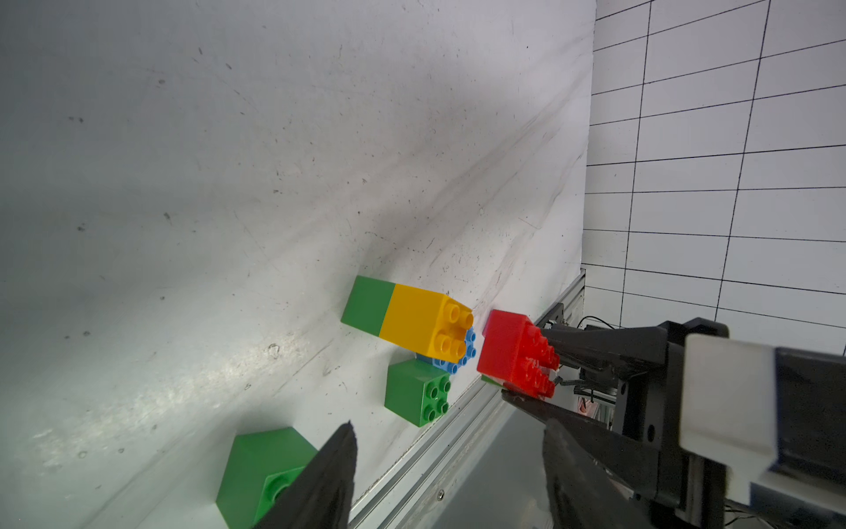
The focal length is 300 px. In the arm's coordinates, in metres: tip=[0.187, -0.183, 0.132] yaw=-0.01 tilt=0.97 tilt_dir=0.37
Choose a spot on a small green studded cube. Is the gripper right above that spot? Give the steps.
Small green studded cube: pixel (418, 382)
Going straight down, the gripper lands at: (437, 434)
Gap right in the image ≈ 0.086 m (as if seen from straight overhead; perspective puts the point's pixel left of the landing spot)
Gap up in the image ≈ -0.049 m (as if seen from straight overhead; perspective puts the point's pixel above the landing spot)
Image right, in the arm's axes = (cos(yaw), sin(yaw)) = (cos(-0.01), sin(-0.01)) = (1.000, -0.010)
Image up, in the arm's axes = (-sin(yaw), cos(yaw)) = (0.010, 1.000)
Move = gap right × image right + gap up × image up = 0.086 × (1.000, -0.010) + (-0.049) × (0.010, 1.000) = (0.086, -0.050) m
Target = tip + move = (0.187, -0.183) + (0.086, -0.050) = (0.273, -0.233) m
Distance to move = √(0.086² + (-0.050)²) = 0.099 m
Lined up (within 0.02 m)? 0.099 ≥ 0.02, so no
